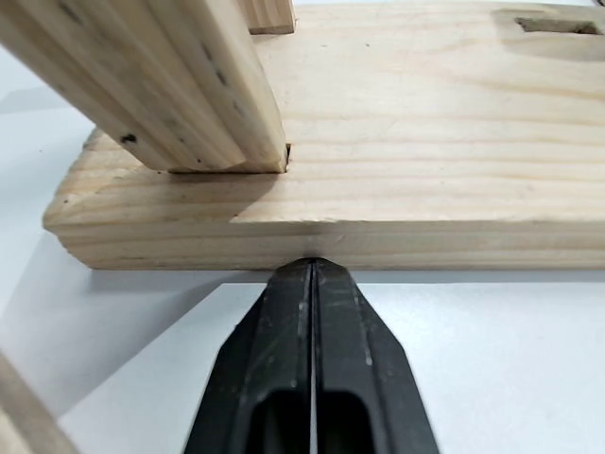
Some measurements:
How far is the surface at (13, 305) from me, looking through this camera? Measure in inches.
3.8 in from the camera.

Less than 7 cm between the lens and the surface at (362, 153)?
no

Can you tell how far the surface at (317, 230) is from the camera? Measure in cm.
8.2 cm from the camera.

